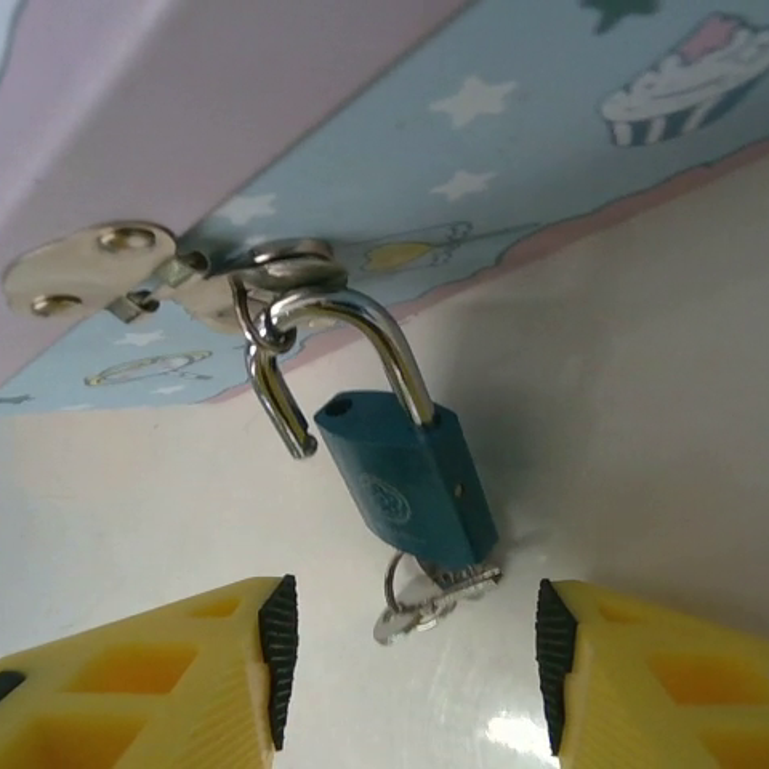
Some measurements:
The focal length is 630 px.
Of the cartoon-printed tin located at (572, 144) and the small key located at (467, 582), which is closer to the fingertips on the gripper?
The small key
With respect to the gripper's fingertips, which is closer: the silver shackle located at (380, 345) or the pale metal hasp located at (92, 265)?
The silver shackle
